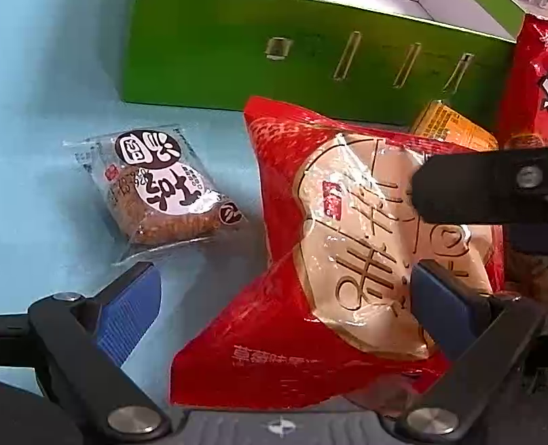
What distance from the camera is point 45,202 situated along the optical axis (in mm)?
190

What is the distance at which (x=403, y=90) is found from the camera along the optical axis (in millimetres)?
269

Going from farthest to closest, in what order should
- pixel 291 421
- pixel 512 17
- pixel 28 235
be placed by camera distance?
pixel 512 17
pixel 28 235
pixel 291 421

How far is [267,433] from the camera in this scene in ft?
0.205

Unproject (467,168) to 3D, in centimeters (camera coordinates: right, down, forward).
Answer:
(4.5, -1.2, 11.3)

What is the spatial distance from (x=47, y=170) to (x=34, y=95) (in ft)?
0.173

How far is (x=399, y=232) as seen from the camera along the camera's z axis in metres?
0.152

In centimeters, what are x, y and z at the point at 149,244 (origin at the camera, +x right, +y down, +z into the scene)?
(-4.5, 0.9, 18.3)

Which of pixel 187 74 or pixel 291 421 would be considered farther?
pixel 187 74

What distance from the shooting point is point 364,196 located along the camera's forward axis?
0.507 ft

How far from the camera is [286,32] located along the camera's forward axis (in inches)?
8.92

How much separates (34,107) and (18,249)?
8.3 centimetres

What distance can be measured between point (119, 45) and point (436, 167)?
0.218 m

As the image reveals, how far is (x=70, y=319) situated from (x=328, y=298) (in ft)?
0.230

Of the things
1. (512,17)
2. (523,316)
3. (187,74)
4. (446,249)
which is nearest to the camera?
(523,316)

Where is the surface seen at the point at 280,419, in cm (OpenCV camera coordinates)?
(0.1, 2.7, 6.5)

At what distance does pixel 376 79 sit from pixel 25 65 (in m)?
0.189

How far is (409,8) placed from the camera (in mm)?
425

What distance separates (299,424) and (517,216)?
7.5 centimetres

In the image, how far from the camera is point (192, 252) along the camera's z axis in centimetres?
19.3

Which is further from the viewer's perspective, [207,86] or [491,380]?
[207,86]

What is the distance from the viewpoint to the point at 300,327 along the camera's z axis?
5.24 inches

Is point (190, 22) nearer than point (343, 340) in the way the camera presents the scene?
No
